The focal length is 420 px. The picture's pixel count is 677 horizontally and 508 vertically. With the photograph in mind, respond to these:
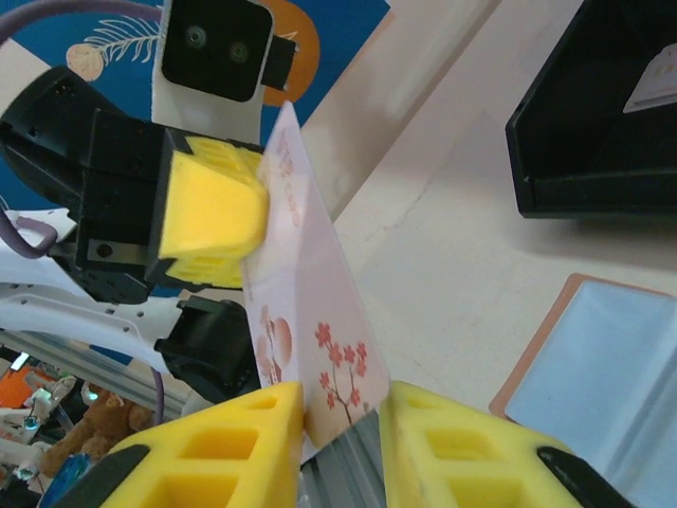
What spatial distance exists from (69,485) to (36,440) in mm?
651

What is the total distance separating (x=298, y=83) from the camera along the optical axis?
2.252ft

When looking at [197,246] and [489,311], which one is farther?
[489,311]

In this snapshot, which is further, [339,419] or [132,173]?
[132,173]

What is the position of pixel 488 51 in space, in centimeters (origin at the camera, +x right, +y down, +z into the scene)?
(22.2, -29.7, 60.4)

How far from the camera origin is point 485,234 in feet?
1.21

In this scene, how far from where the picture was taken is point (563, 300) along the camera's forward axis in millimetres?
263

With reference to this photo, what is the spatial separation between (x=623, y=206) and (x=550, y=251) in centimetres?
7.2

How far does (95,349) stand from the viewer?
68.1 cm

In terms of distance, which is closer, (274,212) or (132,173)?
(274,212)

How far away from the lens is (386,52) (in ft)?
2.35

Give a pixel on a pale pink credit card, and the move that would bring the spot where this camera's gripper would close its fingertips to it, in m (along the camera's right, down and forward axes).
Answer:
(307, 307), offset (-0.008, -0.022, 0.000)

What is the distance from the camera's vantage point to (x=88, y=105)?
221 mm

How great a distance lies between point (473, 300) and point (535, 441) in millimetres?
279

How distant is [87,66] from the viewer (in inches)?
23.42

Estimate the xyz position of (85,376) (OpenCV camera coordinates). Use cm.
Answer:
(-41.4, 20.1, 67.8)

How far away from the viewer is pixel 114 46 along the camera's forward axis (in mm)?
598

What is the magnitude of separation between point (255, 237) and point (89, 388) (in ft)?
3.51
